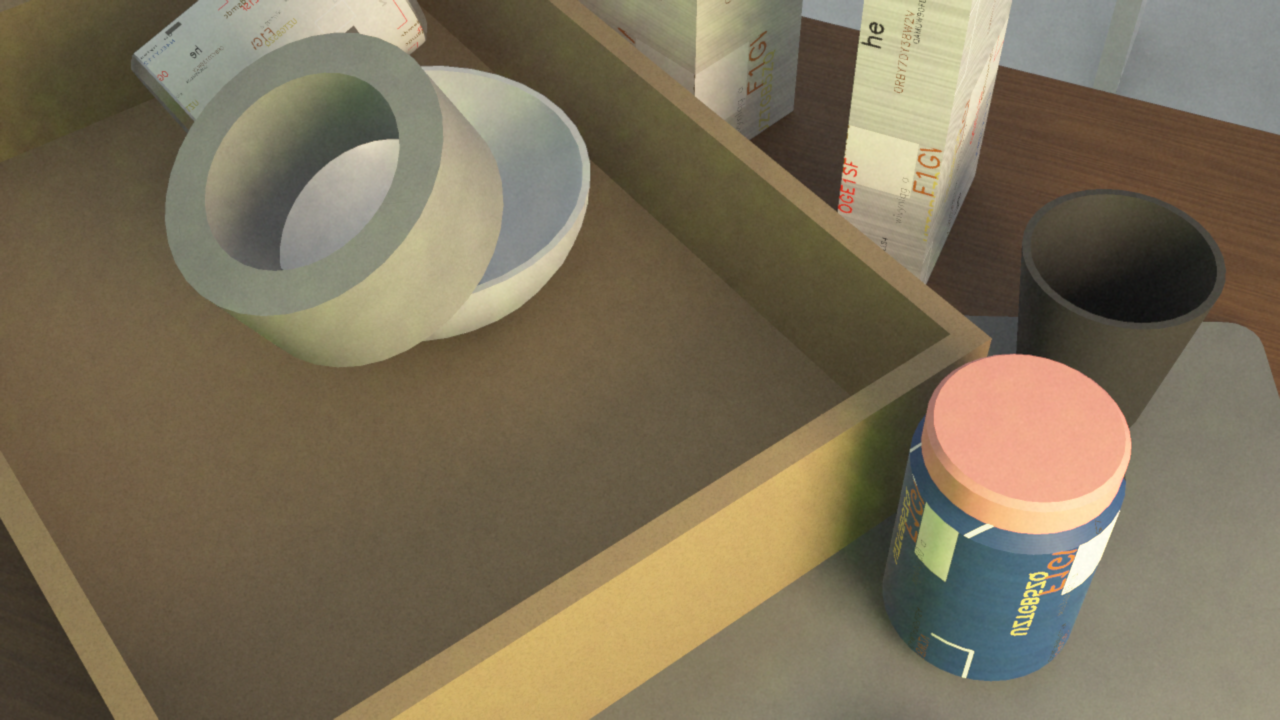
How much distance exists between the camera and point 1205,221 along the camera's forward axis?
66.0 cm

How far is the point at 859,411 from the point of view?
49.0 cm

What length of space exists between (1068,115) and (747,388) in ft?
0.78

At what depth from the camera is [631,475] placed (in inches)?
22.18

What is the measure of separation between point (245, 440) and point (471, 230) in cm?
13.6

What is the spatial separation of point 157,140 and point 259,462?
0.20 meters

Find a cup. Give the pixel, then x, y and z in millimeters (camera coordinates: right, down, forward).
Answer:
(1117, 280), at (186, -31, 580)

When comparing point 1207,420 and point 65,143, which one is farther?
point 65,143

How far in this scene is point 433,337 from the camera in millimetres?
577

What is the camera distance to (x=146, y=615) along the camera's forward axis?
1.722 feet

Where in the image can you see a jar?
[1004, 515]

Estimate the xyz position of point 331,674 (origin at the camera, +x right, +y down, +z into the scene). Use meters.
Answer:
(-0.105, 0.107, 0.509)

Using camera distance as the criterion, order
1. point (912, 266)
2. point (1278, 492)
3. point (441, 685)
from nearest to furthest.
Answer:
point (441, 685)
point (1278, 492)
point (912, 266)

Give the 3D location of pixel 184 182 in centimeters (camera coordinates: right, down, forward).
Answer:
(-16.1, -6.3, 52.6)

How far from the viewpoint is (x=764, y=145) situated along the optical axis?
0.70 m

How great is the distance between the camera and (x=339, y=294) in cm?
48.5

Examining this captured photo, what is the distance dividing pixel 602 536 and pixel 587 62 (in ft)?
0.70

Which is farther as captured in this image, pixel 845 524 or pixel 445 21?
pixel 445 21

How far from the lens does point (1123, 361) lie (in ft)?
1.74
